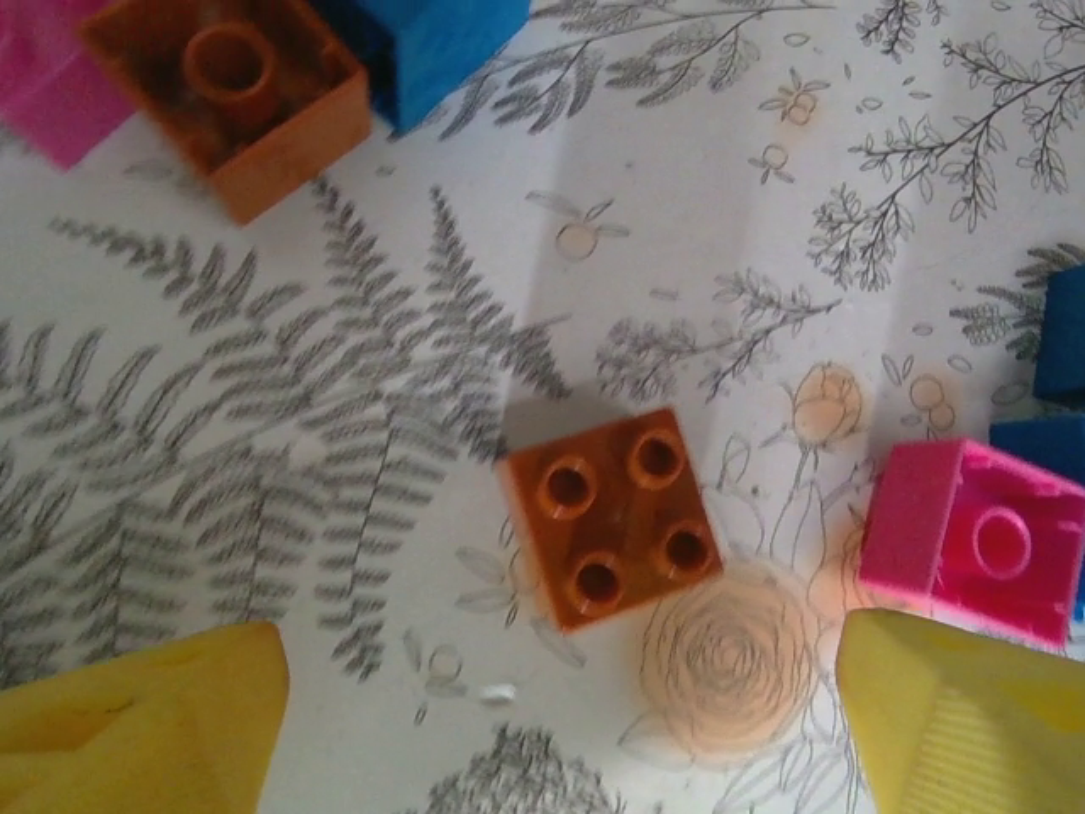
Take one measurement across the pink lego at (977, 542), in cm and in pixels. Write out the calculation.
Physical size ~ 3.1 cm
Opposite edges: (956, 608), (1006, 455)
Apparent size = sqrt((1006 - 956)**2 + (608 - 455)**2) = 161 px
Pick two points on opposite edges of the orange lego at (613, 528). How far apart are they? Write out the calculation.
Physical size ~ 3.1 cm
Opposite edges: (582, 428), (638, 606)
Apparent size = sqrt((638 - 582)**2 + (606 - 428)**2) = 187 px
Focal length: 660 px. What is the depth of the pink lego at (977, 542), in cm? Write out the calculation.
Depth = focal length * physical size / apparent size = 660 * 3.1 / 161 = 12.7 cm
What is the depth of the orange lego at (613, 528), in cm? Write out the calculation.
Depth = focal length * physical size / apparent size = 660 * 3.1 / 187 = 10.9 cm
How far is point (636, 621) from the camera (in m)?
0.131
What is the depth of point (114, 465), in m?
0.116
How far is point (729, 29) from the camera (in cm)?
15.1
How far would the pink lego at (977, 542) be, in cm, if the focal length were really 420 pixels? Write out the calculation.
Depth = focal length * physical size / apparent size = 420 * 3.1 / 161 = 8.1 cm
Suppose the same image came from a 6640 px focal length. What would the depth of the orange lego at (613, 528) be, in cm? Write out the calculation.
Depth = focal length * physical size / apparent size = 6640 * 3.1 / 187 = 110.1 cm
